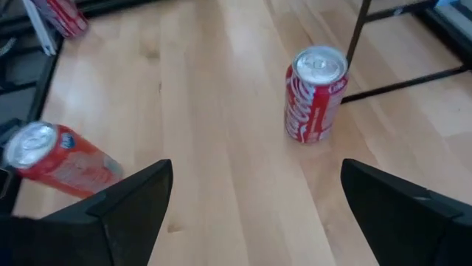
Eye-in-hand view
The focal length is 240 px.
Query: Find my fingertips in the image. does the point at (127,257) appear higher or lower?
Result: Lower.
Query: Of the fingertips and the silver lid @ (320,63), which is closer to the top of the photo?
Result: The silver lid @ (320,63).
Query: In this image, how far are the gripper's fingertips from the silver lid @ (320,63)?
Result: 180 mm.
